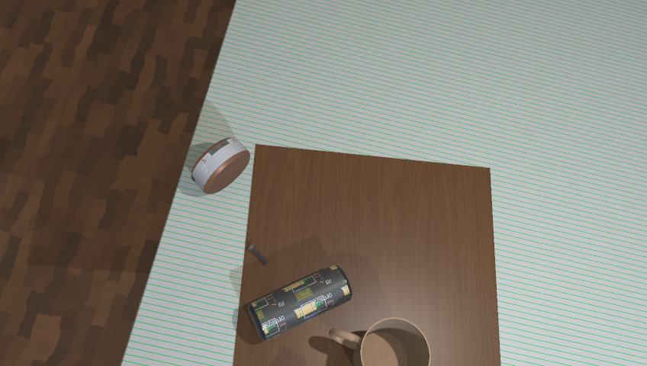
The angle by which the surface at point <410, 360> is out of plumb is 7 degrees.
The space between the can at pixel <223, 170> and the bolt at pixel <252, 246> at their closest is 3.6 in.
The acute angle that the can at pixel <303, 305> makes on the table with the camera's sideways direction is 26 degrees.
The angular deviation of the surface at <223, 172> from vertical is 1 degree.
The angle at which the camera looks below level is 68 degrees.
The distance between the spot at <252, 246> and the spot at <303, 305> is 4.7 in.
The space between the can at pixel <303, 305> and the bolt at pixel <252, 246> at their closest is 1.8 in.
